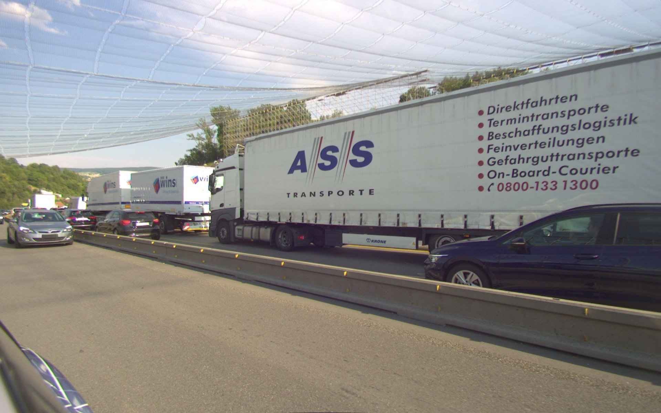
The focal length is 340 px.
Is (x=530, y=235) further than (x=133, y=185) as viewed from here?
No

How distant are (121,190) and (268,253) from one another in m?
17.7

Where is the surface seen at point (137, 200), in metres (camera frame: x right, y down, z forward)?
(-11.72, -0.32, 21.46)

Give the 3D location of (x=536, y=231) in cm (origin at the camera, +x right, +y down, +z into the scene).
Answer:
(282, 33, 458)

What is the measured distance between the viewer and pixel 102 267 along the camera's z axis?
876cm

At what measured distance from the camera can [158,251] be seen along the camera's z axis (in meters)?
10.1

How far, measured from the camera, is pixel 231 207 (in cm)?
1364

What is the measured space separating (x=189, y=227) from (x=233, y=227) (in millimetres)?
5551

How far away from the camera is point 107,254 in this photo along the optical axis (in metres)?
11.3

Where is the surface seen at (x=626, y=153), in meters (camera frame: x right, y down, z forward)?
(5.17, -0.87, 5.91)

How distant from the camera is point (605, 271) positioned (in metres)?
4.02

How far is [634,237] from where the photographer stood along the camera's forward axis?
4.96 m

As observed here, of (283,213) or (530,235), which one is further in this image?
(283,213)

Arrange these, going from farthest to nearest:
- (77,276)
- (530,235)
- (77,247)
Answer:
1. (77,247)
2. (77,276)
3. (530,235)

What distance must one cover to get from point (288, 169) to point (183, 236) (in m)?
9.89

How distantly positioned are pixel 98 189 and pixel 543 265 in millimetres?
30644

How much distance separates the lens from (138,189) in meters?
21.4

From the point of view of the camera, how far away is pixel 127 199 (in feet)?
78.7

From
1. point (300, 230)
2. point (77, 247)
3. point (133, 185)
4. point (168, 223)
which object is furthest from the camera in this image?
point (133, 185)

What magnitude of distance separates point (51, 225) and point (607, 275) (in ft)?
58.7

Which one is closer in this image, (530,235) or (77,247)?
(530,235)

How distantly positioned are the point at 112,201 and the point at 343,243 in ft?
70.5

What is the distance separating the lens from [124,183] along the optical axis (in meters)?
23.8
